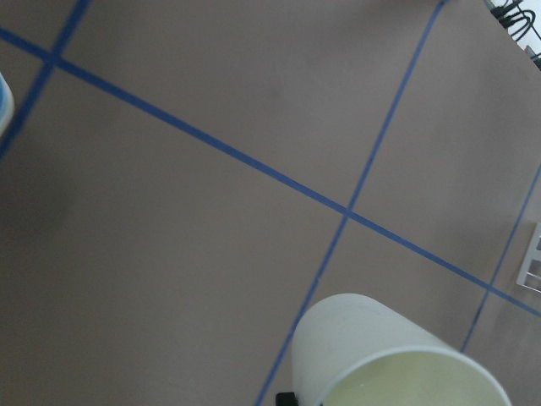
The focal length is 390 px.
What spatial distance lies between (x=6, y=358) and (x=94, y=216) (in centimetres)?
16.2

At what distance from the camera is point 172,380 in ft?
1.548

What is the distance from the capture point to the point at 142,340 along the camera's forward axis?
447 mm

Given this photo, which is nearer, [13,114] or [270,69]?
[13,114]

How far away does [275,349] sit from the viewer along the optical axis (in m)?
0.536

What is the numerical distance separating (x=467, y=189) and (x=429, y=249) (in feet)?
0.414

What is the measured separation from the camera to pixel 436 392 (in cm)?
16.9

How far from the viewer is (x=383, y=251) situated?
0.603 metres

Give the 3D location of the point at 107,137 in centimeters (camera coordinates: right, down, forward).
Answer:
(-16.5, -6.9, 39.9)

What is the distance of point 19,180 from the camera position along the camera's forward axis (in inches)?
14.52

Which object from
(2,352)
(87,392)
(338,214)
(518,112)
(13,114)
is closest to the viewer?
(13,114)

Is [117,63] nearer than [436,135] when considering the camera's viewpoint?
Yes

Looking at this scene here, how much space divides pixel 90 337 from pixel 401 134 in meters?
0.487

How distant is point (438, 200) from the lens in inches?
25.32

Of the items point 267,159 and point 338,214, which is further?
point 338,214

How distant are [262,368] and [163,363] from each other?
0.453 feet

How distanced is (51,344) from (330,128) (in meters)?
0.410

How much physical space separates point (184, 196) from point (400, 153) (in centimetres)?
33.1

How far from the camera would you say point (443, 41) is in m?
0.595

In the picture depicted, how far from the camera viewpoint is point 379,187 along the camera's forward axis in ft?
1.898

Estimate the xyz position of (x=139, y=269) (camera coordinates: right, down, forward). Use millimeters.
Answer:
(-144, 71, 434)

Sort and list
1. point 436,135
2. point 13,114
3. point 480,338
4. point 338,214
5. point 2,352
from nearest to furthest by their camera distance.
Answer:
point 13,114, point 2,352, point 338,214, point 436,135, point 480,338

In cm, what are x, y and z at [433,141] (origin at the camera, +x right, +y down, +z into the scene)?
(25.4, -10.0, 61.7)
